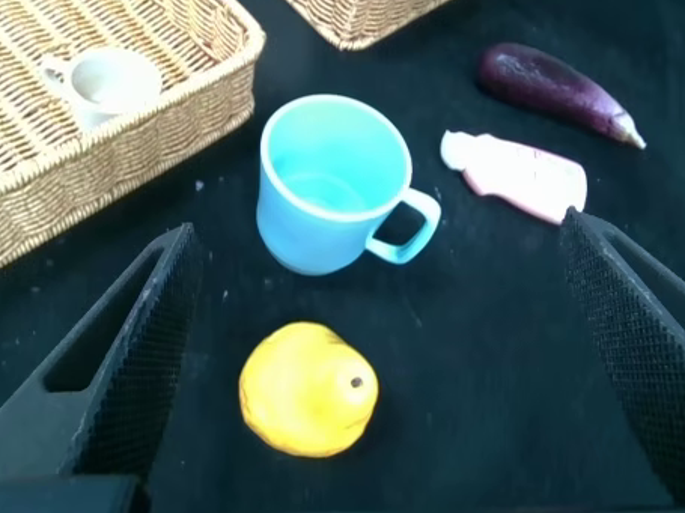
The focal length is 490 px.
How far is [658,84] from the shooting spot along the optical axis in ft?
1.642

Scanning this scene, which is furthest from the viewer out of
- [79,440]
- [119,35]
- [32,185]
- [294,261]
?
[119,35]

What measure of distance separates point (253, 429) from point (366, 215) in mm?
125

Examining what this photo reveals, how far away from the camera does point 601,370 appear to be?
34.4cm

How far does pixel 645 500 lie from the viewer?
1.019 feet

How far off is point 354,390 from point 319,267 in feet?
0.325

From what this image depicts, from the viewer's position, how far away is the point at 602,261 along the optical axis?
10.2 centimetres

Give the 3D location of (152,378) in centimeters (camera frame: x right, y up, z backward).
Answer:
(-3.6, -2.3, -9.2)

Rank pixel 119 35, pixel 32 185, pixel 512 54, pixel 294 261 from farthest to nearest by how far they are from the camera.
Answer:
pixel 512 54
pixel 119 35
pixel 294 261
pixel 32 185

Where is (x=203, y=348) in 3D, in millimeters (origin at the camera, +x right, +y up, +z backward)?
(-82, -55, -289)

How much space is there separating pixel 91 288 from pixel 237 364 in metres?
0.098

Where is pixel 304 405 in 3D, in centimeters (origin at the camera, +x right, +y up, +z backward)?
(-1.8, -7.1, -23.2)

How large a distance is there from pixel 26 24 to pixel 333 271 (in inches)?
11.11

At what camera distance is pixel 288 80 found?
390 millimetres

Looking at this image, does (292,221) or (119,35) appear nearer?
(292,221)

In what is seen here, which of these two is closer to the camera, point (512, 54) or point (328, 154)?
point (328, 154)

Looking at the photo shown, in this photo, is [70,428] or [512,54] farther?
[512,54]

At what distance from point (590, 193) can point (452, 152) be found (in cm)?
13.7

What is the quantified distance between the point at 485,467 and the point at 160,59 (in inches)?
14.19

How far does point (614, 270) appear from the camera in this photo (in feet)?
0.321

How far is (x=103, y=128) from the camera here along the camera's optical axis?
258 mm

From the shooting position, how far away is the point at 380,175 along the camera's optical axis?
0.288 metres

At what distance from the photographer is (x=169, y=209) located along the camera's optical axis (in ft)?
1.048
